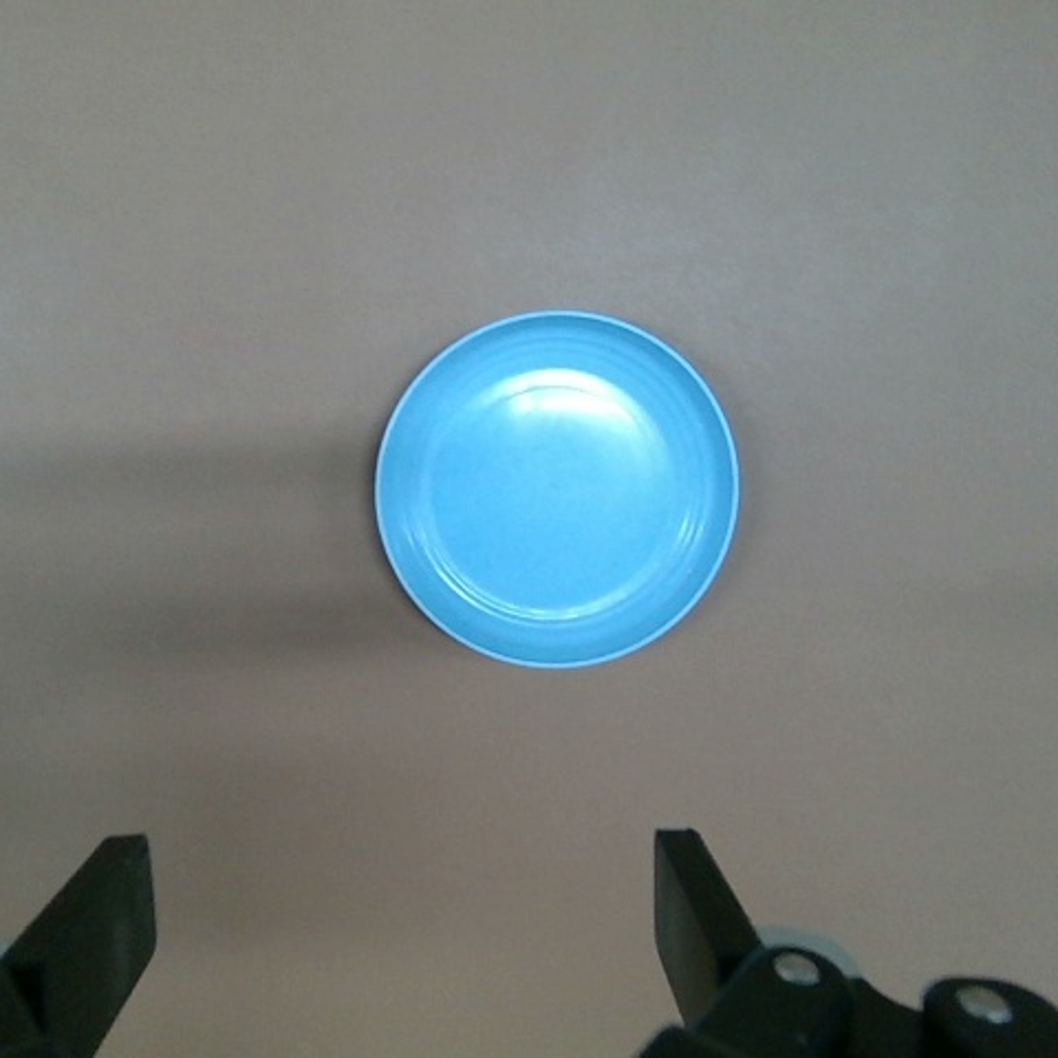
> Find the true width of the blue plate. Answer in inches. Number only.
7.8
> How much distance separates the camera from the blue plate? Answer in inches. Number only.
19.0
